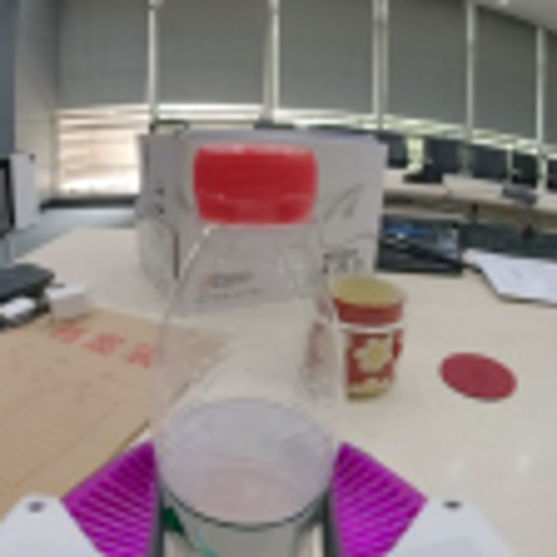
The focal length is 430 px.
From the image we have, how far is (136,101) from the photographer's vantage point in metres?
4.646

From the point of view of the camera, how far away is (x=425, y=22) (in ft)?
15.439

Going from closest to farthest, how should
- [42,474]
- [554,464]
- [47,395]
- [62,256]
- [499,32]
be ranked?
[42,474] < [554,464] < [47,395] < [62,256] < [499,32]

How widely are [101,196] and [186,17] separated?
239.8 centimetres

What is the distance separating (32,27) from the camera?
358.0cm

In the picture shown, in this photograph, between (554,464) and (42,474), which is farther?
(554,464)

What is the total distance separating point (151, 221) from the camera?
1.921 ft

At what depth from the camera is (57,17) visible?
4.047 meters

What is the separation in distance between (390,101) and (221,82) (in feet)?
6.892

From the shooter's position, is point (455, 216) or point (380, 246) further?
point (455, 216)

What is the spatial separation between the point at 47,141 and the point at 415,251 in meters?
4.908

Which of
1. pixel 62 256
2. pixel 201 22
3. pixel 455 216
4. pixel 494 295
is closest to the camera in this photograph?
pixel 494 295

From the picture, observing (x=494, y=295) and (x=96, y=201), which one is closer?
(x=494, y=295)

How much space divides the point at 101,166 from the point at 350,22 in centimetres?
355.1

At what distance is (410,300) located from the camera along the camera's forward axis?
0.617m

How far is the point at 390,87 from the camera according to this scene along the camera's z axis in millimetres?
4955

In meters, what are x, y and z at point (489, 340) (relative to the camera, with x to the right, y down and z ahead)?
(0.270, 0.079, 0.503)

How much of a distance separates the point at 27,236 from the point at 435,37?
5357 mm

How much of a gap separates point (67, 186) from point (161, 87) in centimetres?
169.3

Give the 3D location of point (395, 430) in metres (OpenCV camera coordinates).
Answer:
(0.100, 0.127, 0.342)

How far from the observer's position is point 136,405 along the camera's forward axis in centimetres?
34.7

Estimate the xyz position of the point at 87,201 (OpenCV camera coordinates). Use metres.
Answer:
(-2.269, -0.919, 4.770)

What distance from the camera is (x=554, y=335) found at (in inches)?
20.31
